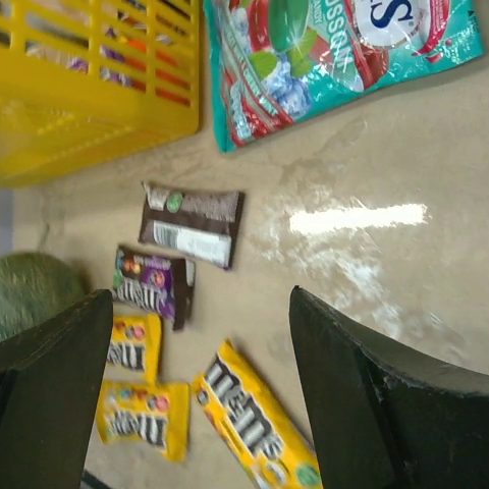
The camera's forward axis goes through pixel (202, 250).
[request] What are the components, in cm, of the vector that starts at the fingertips and ends at the green netted ball? Use camera axes x right, y down, z forward.
[reply] (-17.7, 2.1, 24.4)
